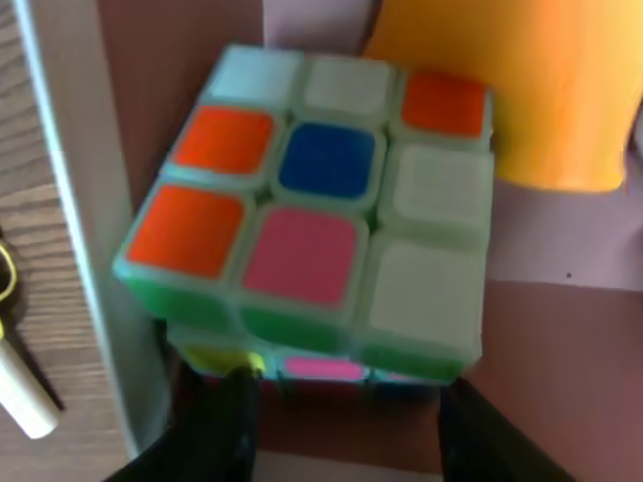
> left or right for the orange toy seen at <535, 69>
Right
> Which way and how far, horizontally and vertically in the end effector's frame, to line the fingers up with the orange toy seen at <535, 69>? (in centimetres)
Right: 3.5 cm; up: 6.1 cm
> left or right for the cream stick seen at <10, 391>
Left
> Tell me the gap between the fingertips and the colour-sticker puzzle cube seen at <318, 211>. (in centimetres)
4.1 cm
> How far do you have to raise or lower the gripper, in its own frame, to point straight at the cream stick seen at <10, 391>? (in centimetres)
Down: 8.0 cm
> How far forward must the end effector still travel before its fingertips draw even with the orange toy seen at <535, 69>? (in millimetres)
20 mm
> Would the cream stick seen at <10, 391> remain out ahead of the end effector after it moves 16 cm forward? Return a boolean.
False
